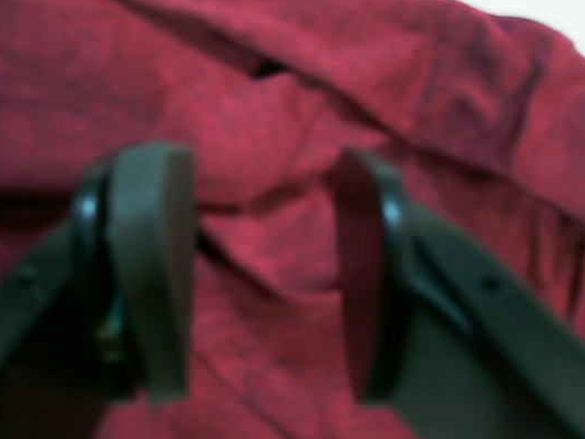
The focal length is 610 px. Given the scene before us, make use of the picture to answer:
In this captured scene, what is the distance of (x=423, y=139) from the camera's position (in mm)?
179

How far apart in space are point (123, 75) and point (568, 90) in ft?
0.393

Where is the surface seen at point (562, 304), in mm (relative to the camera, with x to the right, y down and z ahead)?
(84, 27, 193)

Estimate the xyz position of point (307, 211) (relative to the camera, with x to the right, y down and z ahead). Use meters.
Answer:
(0.004, -0.002, 0.172)

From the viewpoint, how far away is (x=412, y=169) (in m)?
0.186

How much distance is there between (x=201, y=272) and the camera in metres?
0.161

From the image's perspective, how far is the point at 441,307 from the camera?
79 mm

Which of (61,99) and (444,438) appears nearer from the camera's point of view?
(444,438)

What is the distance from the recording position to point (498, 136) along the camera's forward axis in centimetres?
17.3

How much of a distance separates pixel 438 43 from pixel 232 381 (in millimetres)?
109

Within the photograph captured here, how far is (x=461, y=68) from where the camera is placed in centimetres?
17.4

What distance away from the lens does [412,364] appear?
0.289ft

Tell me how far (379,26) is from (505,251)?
3.11 inches

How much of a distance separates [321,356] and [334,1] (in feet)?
0.319

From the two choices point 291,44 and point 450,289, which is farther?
point 291,44

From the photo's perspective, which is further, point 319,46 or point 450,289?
point 319,46

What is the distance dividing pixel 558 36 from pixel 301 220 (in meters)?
0.087

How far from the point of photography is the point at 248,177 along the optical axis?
0.523 ft

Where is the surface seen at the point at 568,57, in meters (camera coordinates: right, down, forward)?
(0.075, -0.044, 0.172)

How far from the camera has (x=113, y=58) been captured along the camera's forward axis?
15.4 cm

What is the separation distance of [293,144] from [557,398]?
115 mm
